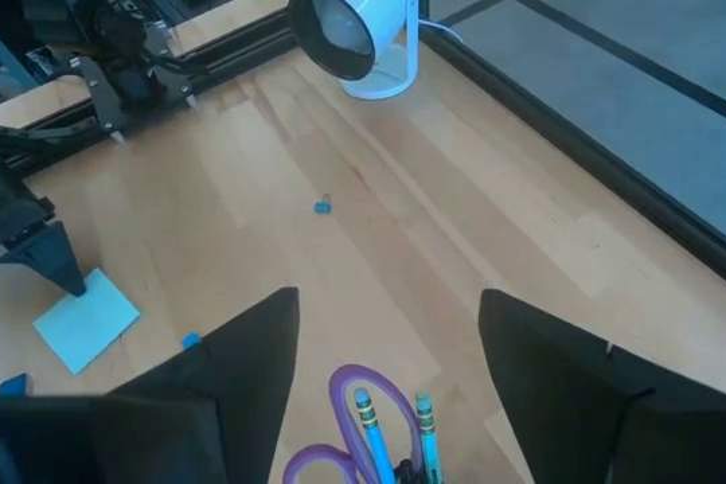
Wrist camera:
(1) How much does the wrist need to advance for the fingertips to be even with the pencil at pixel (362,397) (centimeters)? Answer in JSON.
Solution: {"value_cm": 7.4}
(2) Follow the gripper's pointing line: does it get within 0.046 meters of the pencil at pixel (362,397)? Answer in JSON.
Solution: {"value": false}
